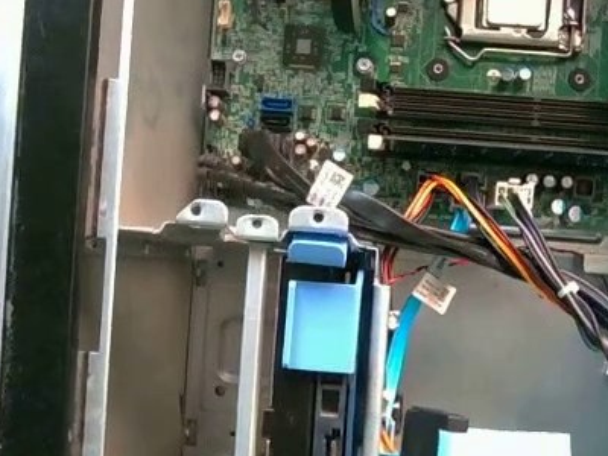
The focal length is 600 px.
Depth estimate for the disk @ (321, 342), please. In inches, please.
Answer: Approximately 6.9 in.
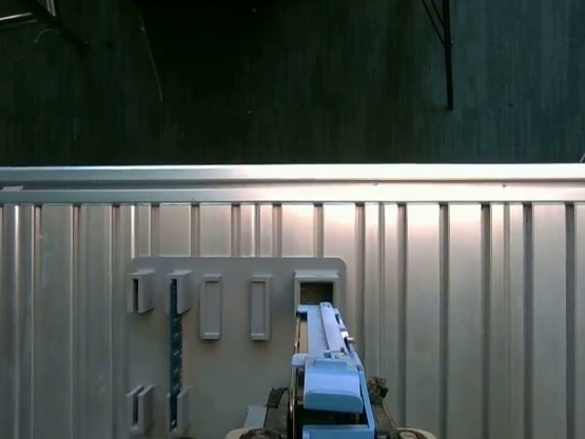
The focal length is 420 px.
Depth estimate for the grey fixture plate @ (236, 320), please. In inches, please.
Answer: Approximately 15.3 in.
